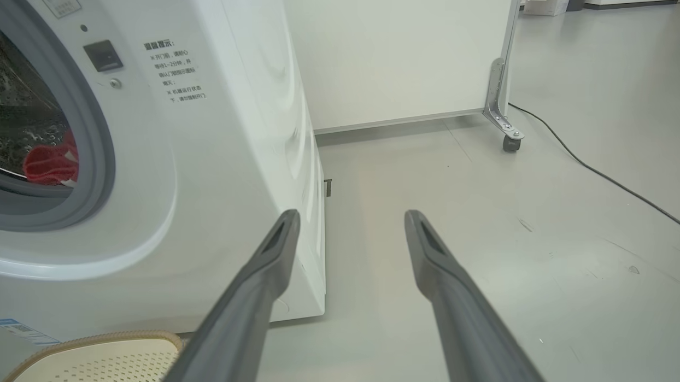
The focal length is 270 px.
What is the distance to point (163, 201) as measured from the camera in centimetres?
27.8

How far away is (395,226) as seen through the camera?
1.977 ft

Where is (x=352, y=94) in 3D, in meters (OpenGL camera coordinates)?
(0.037, 0.283, -0.790)

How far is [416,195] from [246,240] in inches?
18.57

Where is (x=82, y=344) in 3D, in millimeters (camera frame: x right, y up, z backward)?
(-345, -206, -339)

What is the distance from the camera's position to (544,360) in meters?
0.364

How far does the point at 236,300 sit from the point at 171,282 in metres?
0.355

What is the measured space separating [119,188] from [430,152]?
2.442ft

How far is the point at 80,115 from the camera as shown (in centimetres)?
21.4

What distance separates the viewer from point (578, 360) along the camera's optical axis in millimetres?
357

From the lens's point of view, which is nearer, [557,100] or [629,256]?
[629,256]

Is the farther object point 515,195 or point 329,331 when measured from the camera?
point 515,195

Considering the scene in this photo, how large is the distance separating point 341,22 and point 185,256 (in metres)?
0.637

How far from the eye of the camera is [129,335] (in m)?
0.338

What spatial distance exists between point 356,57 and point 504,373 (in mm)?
776

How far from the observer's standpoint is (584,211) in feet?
1.841

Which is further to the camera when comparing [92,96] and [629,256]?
[629,256]

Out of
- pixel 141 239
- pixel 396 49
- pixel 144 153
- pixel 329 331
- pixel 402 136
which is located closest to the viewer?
pixel 144 153

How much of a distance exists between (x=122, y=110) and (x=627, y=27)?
2549 mm

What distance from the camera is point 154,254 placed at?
1.005ft

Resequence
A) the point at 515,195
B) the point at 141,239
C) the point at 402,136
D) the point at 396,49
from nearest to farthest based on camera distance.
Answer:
the point at 141,239 < the point at 515,195 < the point at 396,49 < the point at 402,136

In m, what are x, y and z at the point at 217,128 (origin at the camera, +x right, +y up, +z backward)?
(-0.099, 0.050, -0.216)

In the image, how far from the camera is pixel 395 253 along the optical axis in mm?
545
